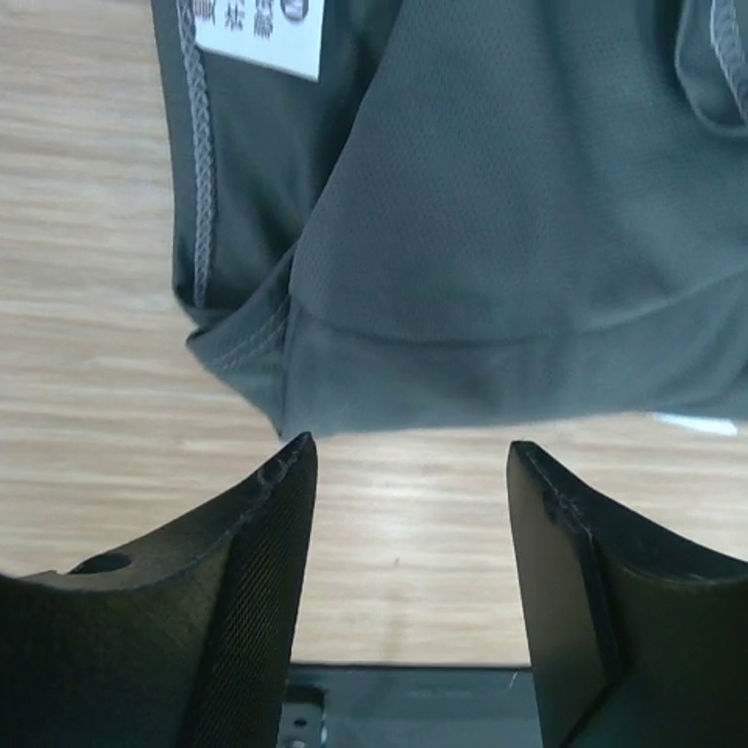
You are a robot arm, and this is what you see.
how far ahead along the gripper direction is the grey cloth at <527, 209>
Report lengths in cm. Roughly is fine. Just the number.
5

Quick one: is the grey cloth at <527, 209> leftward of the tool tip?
No

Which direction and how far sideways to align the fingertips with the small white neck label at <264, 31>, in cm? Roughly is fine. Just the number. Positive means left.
3

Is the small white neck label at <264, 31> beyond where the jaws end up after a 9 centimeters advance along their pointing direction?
No

